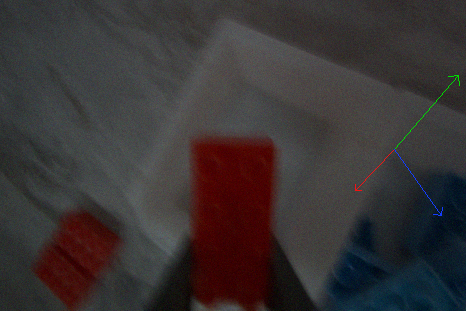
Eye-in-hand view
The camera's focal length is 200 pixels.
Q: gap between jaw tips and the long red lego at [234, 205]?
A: 3.3 cm
